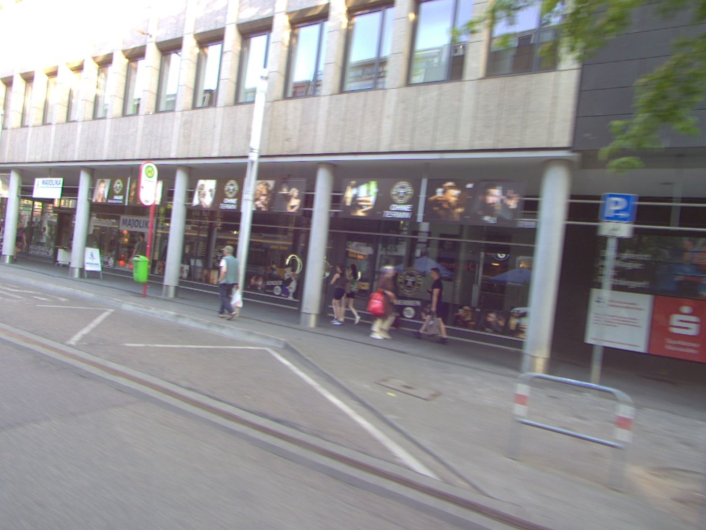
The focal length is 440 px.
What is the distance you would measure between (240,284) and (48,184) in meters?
11.9

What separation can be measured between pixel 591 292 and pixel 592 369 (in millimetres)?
1709

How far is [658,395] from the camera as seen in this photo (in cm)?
783

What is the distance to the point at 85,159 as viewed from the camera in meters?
14.9

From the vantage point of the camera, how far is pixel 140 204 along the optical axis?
38.8ft

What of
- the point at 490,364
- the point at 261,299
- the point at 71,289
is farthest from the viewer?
the point at 261,299

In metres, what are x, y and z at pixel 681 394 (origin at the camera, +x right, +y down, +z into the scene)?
(6.13, 2.32, 8.21)

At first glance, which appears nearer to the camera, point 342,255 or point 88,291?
point 88,291

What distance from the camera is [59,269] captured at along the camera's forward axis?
1936cm

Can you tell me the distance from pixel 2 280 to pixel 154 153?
6.02m

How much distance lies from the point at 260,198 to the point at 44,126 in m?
11.2

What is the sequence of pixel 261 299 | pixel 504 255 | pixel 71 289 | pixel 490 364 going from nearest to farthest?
pixel 490 364 → pixel 71 289 → pixel 261 299 → pixel 504 255

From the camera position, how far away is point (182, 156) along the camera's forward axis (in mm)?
12555

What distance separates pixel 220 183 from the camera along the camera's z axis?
12.3 m

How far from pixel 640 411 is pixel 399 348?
4.28 meters

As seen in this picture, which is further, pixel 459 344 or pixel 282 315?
pixel 282 315

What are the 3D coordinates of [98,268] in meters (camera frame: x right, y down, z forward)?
(-9.55, 0.12, 16.13)

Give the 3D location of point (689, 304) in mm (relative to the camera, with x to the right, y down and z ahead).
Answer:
(7197, 812, 9443)

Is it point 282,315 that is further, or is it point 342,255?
point 342,255

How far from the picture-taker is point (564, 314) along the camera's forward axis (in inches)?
414

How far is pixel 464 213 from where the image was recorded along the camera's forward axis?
8.92 metres

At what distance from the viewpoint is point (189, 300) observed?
13249mm

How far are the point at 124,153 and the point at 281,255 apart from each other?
6.44 m
